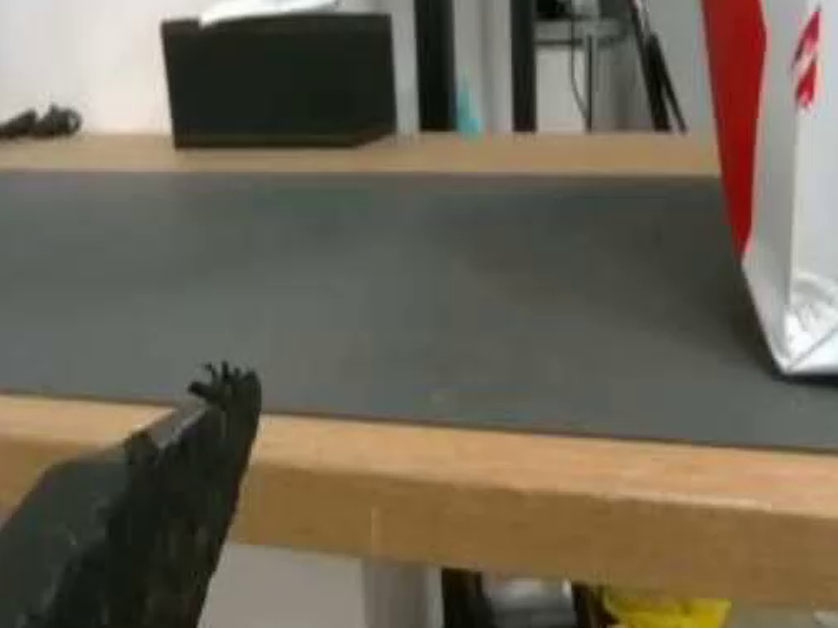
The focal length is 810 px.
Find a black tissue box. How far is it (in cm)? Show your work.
Location: (274, 79)
Opposite edges: (169, 86), (394, 76)
Size in pixels = sqrt((394 - 169)^2 + (86 - 76)^2) = 225 px
True size: about 22.1 cm
Distance from the camera = focal length * true size / size in pixels = 810 * 22.1 / 225 = 79.6 cm
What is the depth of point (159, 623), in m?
0.092
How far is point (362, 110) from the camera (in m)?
0.796
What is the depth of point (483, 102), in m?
1.353
